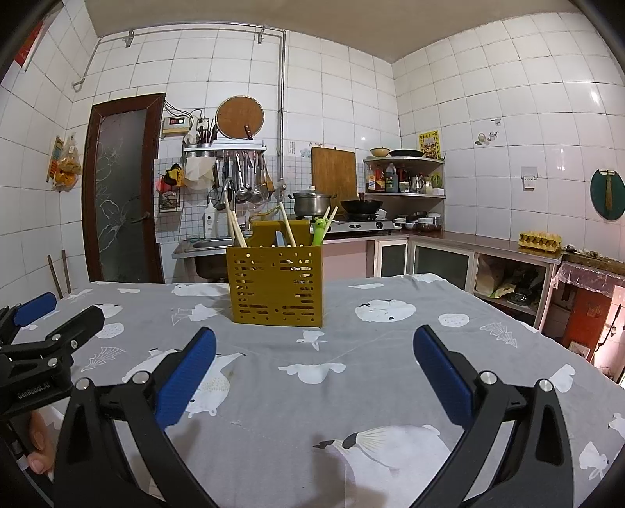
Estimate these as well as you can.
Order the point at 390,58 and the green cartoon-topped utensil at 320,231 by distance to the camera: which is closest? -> The green cartoon-topped utensil at 320,231
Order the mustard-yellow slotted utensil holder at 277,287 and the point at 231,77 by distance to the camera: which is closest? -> The mustard-yellow slotted utensil holder at 277,287
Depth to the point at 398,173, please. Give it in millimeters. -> 2001 mm
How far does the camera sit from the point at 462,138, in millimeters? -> 1595 mm
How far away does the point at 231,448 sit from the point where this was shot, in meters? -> 0.14 m
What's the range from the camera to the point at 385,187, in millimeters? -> 2039 mm
